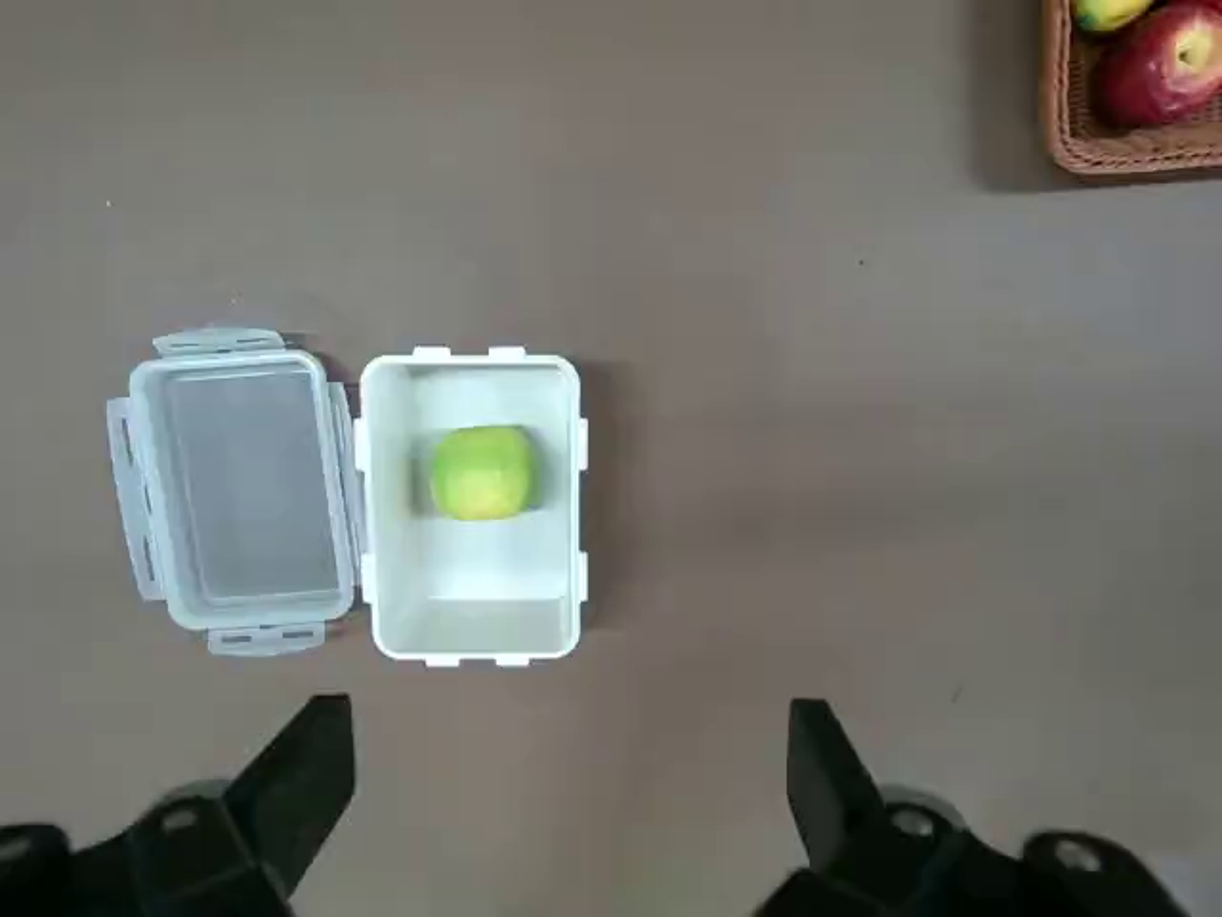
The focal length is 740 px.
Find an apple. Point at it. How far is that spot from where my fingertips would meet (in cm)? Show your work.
Where the fingertips would meet: at (575, 709), depth: about 15.6 cm
Apple: at (482, 472), depth: about 52.1 cm
Ahead = object depth - fingertip depth = 52.1 - 15.6 = 36.5 cm
Right of the fingertips: about -8.5 cm
Down from the fingertips: about -4.8 cm
Distance = sqrt(ahead^2 + right^2 + down^2) = sqrt(36.5^2 + (-8.5)^2 + (-4.8)^2) = 37.8 cm
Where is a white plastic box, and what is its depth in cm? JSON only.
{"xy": [478, 631], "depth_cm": 57.7}
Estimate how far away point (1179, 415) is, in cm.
63.3
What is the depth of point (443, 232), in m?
0.589
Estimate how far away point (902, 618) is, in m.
0.653
